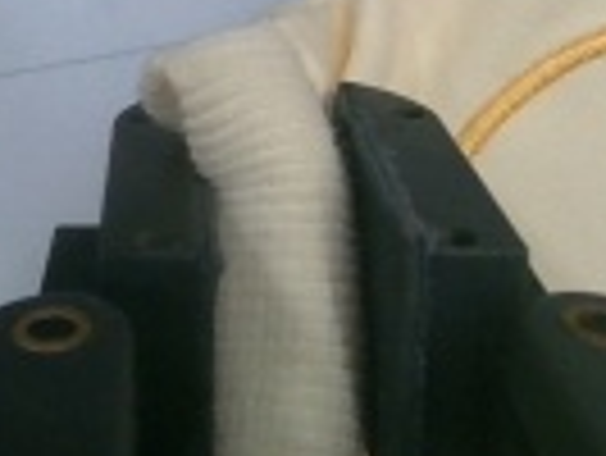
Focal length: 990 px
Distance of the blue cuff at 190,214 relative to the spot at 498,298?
blue cuff not visible
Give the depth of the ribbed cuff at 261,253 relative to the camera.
8.9 centimetres
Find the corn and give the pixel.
no corn visible
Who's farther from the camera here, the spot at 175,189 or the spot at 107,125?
the spot at 107,125
